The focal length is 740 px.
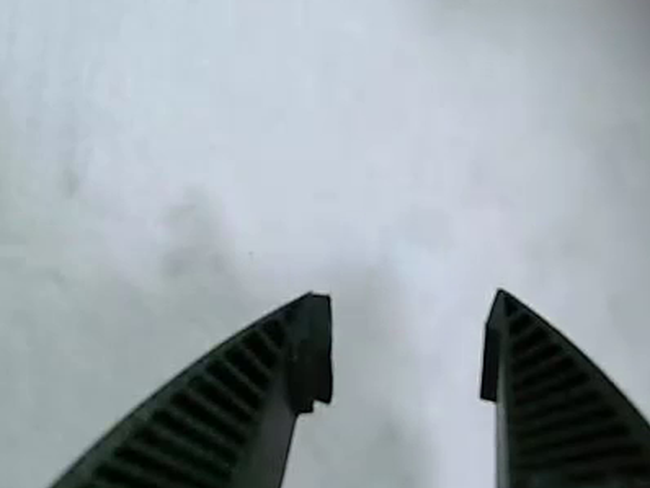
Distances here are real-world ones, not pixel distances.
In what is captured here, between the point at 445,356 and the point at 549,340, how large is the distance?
0.136 ft

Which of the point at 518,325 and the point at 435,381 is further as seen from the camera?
the point at 435,381

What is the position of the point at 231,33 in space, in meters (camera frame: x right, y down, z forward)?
(-0.022, -0.050, 0.175)

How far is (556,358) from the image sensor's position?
0.109m

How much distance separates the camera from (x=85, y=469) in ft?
0.306

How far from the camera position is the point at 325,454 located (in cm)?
15.3

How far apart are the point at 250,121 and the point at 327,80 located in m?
0.020

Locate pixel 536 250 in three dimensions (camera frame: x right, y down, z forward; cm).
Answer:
(4.5, 0.1, 15.3)

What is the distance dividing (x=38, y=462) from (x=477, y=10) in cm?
13.8

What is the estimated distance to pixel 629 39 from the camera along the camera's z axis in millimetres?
158

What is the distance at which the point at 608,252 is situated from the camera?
0.151 meters

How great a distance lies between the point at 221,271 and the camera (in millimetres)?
164

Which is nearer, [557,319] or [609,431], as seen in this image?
[609,431]

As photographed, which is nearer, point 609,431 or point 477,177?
point 609,431

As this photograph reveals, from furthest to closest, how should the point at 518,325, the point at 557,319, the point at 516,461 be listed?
the point at 557,319 → the point at 518,325 → the point at 516,461

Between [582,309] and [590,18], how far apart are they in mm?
65

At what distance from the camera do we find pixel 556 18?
0.162m

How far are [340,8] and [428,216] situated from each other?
2.14 inches

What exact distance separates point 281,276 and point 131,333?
3.5cm

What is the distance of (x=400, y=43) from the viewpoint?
167 millimetres

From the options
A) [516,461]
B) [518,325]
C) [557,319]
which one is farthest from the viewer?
[557,319]

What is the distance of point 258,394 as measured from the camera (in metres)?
0.110

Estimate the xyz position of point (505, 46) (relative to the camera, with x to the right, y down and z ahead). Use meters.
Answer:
(0.041, -0.045, 0.163)
